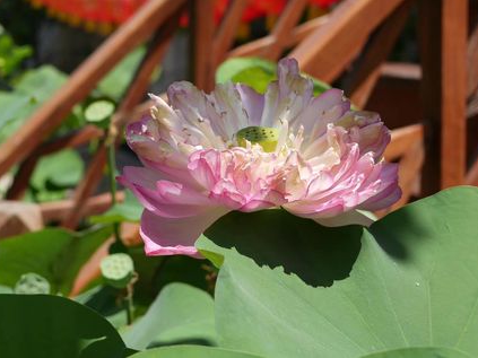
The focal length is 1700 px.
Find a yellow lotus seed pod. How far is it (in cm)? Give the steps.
Pixel: (259, 137)
Edges: (236, 134), (278, 140)
Apparent size = √((278 − 236)² + (140 − 134)²) = 42 px
Physical size ≈ 3.0 cm
Depth = focal length × physical size / apparent size = 1700 × 3.0 / 42 = 121.4 cm
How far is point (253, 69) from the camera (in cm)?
166.1
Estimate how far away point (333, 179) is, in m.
1.16
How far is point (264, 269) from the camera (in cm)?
117.1
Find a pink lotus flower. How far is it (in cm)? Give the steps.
Pixel: (254, 158)
Edges: (123, 169), (388, 142)
Apparent size = √((388 − 123)² + (169 − 142)²) = 266 px
Physical size ≈ 18.6 cm
Depth = focal length × physical size / apparent size = 1700 × 18.6 / 266 = 118.9 cm
